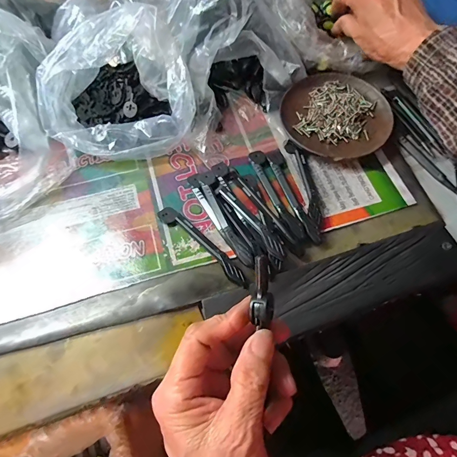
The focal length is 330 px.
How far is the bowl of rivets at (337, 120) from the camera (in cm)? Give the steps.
Edge pixels: (280, 116), (393, 116)
Real size ≈ 12.2 cm
Size in pixels = 393 - 280 = 113 px
Depth = focal length * real size / size in pixels = 330 * 12.2 / 113 = 35.6 cm
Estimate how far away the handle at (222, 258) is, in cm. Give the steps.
Edge pixels: (161, 209), (249, 286)
Real size ≈ 10.2 cm
Size in pixels = sqrt((249 - 161)^2 + (286 - 209)^2) = 117 px
Depth = focal length * real size / size in pixels = 330 * 10.2 / 117 = 28.8 cm
